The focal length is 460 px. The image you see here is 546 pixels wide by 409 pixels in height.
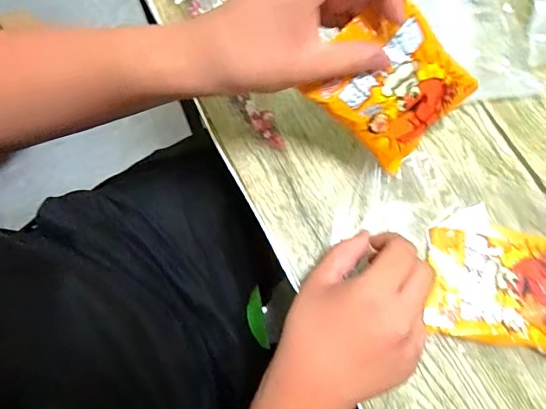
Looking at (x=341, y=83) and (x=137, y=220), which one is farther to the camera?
(x=137, y=220)

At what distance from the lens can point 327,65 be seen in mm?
283

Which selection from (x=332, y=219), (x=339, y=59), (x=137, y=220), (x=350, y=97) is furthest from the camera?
(x=137, y=220)

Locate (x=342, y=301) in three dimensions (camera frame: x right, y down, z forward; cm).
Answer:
(4.5, 6.2, 29.6)

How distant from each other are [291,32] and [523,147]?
10.03 inches

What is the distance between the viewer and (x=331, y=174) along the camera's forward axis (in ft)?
1.284

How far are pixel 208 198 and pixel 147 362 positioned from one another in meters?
0.221

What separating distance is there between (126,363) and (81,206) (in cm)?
19.9

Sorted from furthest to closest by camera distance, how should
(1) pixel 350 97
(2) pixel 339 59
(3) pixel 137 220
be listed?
(3) pixel 137 220
(1) pixel 350 97
(2) pixel 339 59

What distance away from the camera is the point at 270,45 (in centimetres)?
27.4

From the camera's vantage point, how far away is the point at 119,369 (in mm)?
344

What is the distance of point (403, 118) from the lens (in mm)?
327

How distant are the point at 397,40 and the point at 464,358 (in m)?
0.242

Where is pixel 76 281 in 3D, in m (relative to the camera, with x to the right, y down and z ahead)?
(-0.141, 0.055, 0.330)

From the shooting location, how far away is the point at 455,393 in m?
0.352

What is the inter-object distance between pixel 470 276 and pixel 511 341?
0.179 feet

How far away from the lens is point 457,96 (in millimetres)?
337

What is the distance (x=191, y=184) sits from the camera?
542mm

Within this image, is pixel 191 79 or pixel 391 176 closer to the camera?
pixel 191 79

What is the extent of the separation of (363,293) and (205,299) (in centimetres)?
23.0

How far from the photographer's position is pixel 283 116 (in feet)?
1.322

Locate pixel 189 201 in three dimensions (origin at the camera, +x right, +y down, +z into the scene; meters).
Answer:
(-0.098, -0.004, 0.537)

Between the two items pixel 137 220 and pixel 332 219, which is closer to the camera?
pixel 332 219
